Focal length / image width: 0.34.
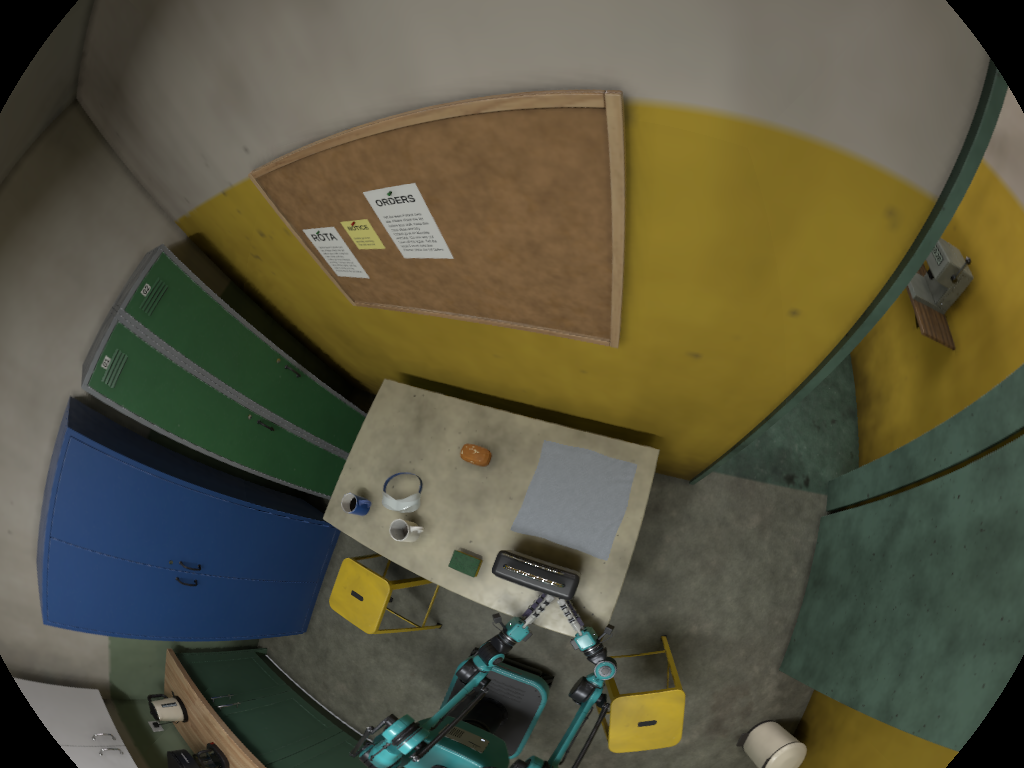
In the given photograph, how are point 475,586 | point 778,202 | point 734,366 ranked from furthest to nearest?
point 475,586 → point 734,366 → point 778,202

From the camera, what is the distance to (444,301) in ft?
3.045

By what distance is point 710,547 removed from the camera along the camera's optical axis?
152.0 cm

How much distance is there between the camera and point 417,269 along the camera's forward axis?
827mm

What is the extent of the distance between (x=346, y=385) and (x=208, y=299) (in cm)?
148.6

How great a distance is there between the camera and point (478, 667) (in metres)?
0.813

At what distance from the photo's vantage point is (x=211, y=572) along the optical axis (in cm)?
106.9

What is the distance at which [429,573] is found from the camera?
1.098 meters

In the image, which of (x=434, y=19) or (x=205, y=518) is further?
(x=205, y=518)

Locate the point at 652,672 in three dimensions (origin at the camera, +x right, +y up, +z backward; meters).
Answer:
(0.733, -1.505, -1.278)

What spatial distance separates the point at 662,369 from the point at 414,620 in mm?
1892

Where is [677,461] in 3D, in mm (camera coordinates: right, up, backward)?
(781, -366, -1494)

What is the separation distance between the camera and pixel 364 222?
0.709 m

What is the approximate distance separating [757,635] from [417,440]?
6.746 ft

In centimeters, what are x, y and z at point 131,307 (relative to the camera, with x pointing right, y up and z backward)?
(-133.3, 26.8, -67.2)

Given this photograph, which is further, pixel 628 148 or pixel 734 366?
pixel 734 366

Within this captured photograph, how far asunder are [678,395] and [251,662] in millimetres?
3029

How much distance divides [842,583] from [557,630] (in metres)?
1.457

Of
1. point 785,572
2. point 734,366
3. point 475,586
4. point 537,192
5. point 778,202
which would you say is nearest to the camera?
point 778,202

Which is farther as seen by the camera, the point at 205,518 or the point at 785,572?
the point at 785,572

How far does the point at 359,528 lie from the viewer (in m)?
1.226

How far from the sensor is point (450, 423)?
135.3cm

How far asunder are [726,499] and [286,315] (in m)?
2.588
